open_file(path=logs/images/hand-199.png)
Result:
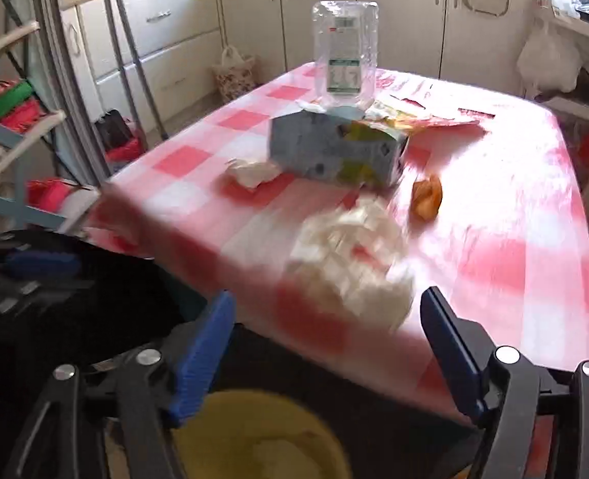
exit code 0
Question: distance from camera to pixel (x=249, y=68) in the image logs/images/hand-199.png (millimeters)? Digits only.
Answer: 1323

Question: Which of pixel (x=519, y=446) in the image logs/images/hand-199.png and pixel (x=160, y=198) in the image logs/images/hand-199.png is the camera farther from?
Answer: pixel (x=160, y=198) in the image logs/images/hand-199.png

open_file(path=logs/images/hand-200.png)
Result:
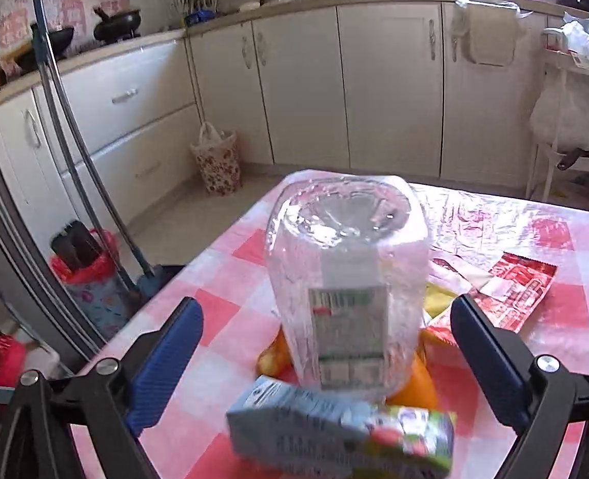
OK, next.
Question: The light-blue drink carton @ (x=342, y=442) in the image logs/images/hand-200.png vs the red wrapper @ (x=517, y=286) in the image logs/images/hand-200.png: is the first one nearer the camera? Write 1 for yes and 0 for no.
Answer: 1

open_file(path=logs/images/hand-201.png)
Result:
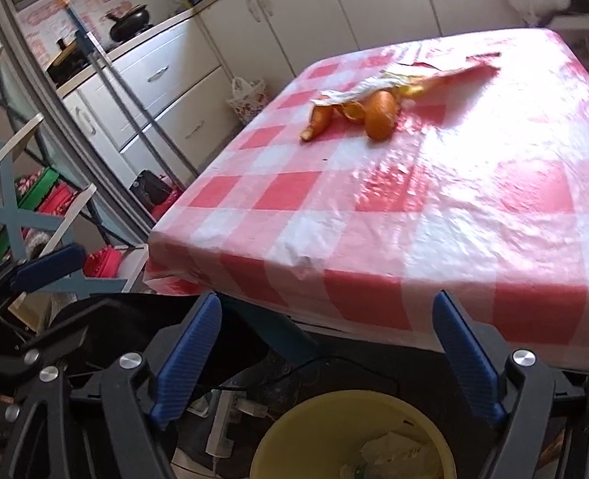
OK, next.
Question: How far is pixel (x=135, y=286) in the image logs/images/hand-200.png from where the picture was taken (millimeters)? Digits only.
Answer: 815

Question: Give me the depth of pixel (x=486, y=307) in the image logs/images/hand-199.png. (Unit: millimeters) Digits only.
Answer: 177

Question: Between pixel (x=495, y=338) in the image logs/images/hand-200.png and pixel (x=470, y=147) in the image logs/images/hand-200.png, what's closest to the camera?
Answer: pixel (x=495, y=338) in the image logs/images/hand-200.png

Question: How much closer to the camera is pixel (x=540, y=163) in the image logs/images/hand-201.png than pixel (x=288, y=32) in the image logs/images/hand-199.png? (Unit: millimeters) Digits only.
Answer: 1034

